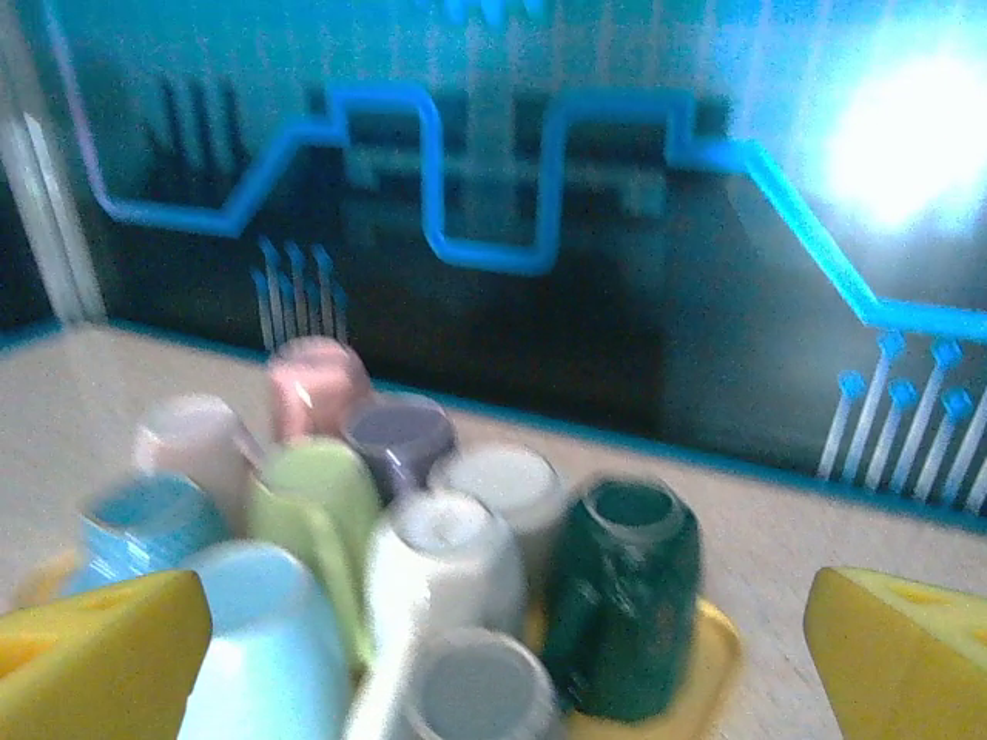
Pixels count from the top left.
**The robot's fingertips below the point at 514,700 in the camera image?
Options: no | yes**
no

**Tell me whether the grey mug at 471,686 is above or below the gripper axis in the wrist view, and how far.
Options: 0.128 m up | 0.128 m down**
0.128 m down

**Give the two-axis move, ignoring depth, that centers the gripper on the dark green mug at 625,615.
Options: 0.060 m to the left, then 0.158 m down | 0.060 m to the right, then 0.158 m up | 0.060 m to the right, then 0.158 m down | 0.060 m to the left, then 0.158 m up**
0.060 m to the right, then 0.158 m down

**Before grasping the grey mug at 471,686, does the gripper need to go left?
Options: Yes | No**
Yes

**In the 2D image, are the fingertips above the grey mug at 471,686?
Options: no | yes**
yes

